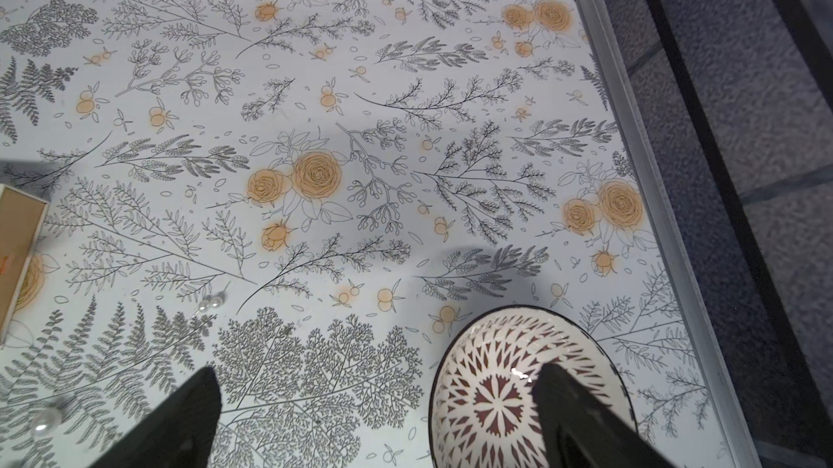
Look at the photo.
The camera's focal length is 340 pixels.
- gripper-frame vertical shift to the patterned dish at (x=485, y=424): Down by 14.0 centimeters.
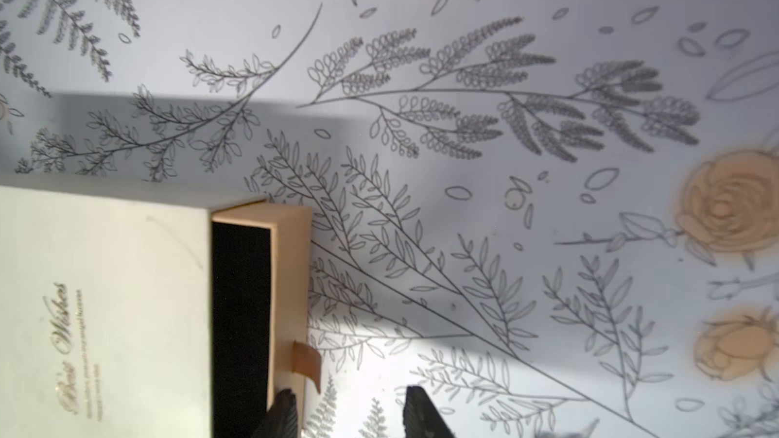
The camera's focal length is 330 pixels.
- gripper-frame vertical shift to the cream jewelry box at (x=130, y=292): Up by 2.9 centimeters.
